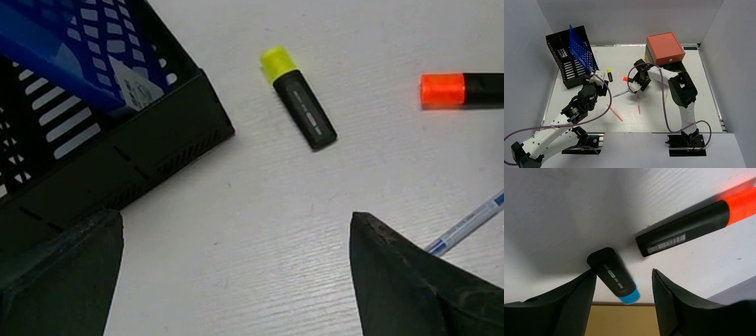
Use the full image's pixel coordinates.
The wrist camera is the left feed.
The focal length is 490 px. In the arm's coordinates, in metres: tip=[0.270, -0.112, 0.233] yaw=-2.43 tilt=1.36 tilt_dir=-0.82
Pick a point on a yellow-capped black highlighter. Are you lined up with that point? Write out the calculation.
Yellow-capped black highlighter: pixel (298, 98)
Where the gripper would land if lowered vertically: (307, 332)
Error right in the picture ≈ 0.003 m
Error up in the picture ≈ 0.187 m
Picture right, in the arm's axes = (cos(yaw), sin(yaw)) = (cos(-2.43), sin(-2.43)) = (-0.757, -0.653)
Picture up, in the arm's axes = (-sin(yaw), cos(yaw)) = (0.653, -0.757)
Move = error right × picture right + error up × picture up = 0.003 × (-0.757, -0.653) + 0.187 × (0.653, -0.757) = (0.120, -0.144) m
Target = tip + move = (0.270, -0.112) + (0.120, -0.144) = (0.390, -0.256) m
Distance to move = √(0.120² + (-0.144)²) = 0.187 m
Lined up (within 0.02 m)? 0.187 ≥ 0.02, so no
